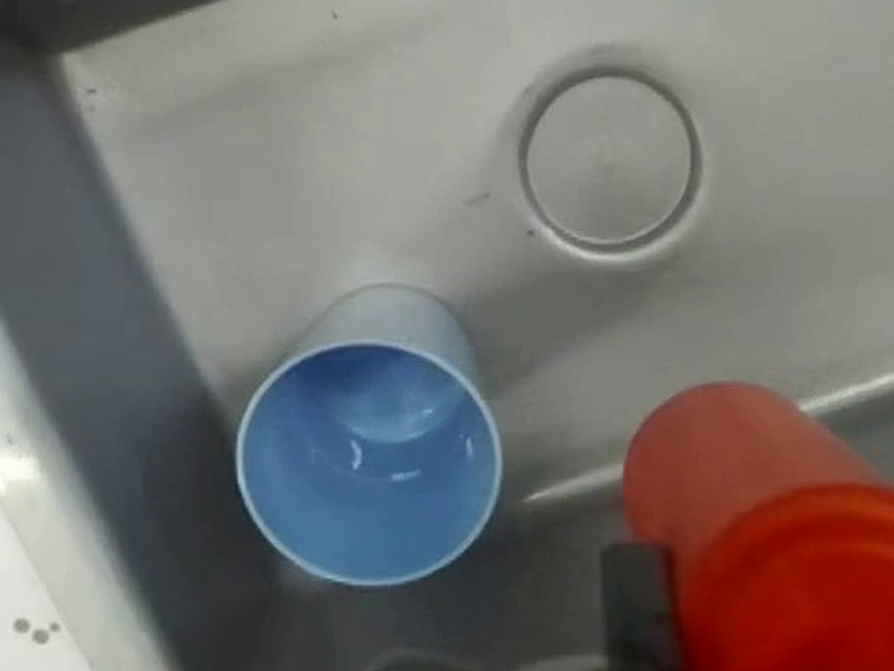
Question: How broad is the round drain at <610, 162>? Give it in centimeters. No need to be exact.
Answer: 4 centimeters

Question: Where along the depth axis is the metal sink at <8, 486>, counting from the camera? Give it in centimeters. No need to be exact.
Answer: 24 centimeters

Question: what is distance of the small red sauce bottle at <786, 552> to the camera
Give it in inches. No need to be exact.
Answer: 6 inches

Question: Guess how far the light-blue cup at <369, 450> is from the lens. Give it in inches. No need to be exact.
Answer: 11 inches

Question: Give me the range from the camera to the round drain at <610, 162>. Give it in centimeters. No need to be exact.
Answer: 30 centimeters

